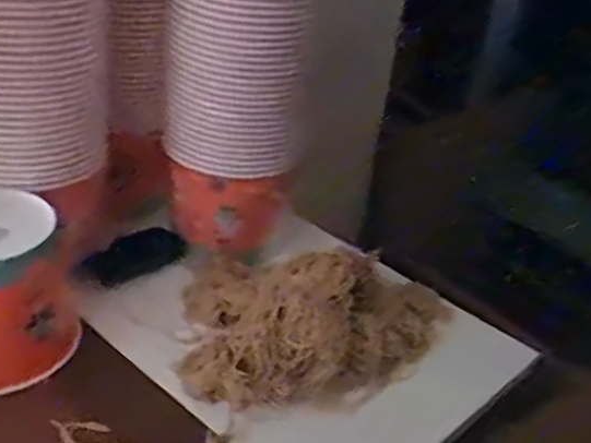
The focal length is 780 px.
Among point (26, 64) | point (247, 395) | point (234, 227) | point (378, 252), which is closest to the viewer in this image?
point (247, 395)

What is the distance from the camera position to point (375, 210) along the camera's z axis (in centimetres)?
101.7

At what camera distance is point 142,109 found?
0.911 meters

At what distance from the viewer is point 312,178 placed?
104.9cm

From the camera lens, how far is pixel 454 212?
0.945m

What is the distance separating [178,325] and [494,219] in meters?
0.387

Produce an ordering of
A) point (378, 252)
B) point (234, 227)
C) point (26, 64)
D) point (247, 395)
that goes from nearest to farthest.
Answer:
point (247, 395) → point (26, 64) → point (234, 227) → point (378, 252)

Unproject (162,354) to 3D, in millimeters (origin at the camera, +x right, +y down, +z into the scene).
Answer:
(-139, 139, 809)

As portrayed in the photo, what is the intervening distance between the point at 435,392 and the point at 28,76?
22.19 inches

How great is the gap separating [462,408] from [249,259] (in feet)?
1.000

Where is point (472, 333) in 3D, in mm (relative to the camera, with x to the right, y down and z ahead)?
(211, 134, 943)

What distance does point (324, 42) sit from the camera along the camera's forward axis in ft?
2.821

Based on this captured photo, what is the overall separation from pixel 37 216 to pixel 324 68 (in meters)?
0.358

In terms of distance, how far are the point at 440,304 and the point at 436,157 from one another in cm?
20.8

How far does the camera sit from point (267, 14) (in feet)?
2.846

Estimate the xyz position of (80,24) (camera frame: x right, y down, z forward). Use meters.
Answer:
(-0.229, -0.210, 0.822)

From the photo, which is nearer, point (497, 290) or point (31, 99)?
point (31, 99)

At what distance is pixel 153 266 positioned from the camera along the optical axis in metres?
0.969

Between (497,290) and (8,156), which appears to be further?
(497,290)

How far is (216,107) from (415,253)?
1.066 ft

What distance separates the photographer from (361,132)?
919 millimetres

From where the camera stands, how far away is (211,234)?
954 millimetres

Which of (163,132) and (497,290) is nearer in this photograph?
(163,132)
